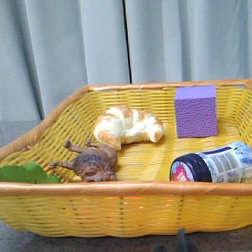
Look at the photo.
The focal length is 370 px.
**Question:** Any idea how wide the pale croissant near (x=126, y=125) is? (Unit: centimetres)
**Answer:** Probably around 5.5 cm.

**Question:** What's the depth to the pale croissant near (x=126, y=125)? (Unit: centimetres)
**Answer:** The camera is 51.9 cm from the pale croissant near (x=126, y=125).

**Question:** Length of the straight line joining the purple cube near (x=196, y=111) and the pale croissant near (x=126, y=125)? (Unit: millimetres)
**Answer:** ~102 mm

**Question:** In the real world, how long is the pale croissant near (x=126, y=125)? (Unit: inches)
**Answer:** close to 3.7 in

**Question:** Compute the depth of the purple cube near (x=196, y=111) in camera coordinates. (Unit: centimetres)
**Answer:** Roughly 52.6 cm from the viewpoint.

